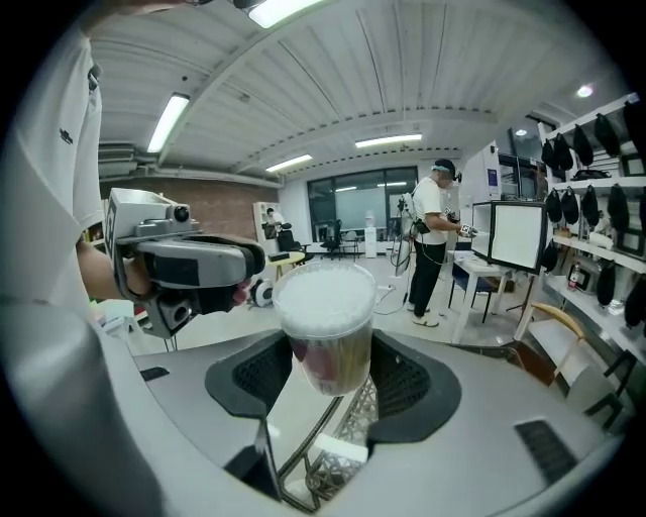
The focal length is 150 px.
Seen from the camera, the point at (x=434, y=330) lies at a depth of 1.30 m.
From the camera's viewpoint, the farther of the point at (x=322, y=231) and the point at (x=360, y=183) is the point at (x=322, y=231).
The camera sees the point at (x=453, y=215) at a depth of 1.21 m.
The estimated depth of the point at (x=368, y=186) from the camera is 4.13 m.
From the viewpoint of this photo, the point at (x=335, y=161) is 4.00 m away.
